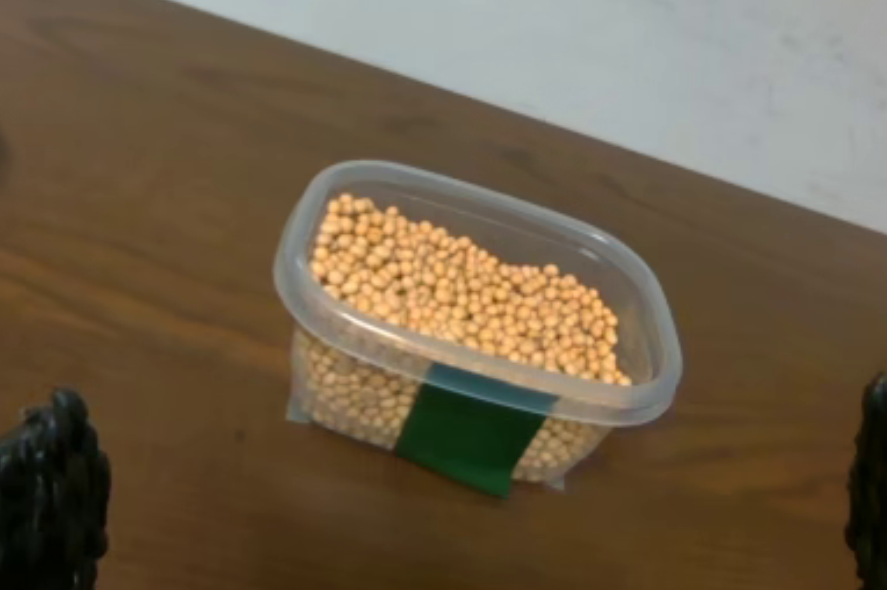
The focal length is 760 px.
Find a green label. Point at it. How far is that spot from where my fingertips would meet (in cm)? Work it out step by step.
Where the fingertips would meet: pixel (462, 479), depth ≈ 9.5 cm
Green label: pixel (477, 435), depth ≈ 27.8 cm
Forward = object depth - fingertip depth = 27.8 - 9.5 = 18.3 cm
Right of the fingertips ≈ 0.5 cm
Down from the fingertips ≈ 5.1 cm
Straight-line distance = sqrt(forward^2 + right^2 + down^2) = sqrt(18.3^2 + 0.5^2 + 5.1^2) = 19.0 cm
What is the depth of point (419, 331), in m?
0.275
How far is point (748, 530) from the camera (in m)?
0.319
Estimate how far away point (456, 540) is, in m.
0.274
